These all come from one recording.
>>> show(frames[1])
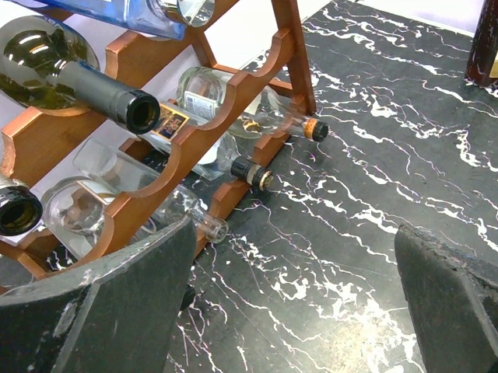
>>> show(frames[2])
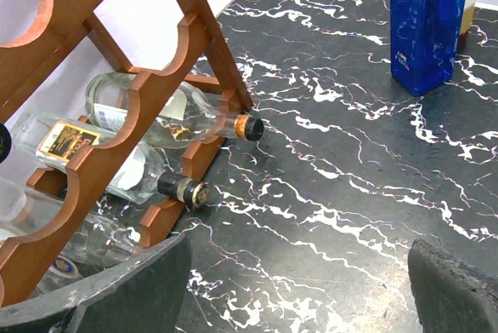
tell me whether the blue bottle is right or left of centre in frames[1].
left
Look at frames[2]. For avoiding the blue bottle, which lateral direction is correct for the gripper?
left
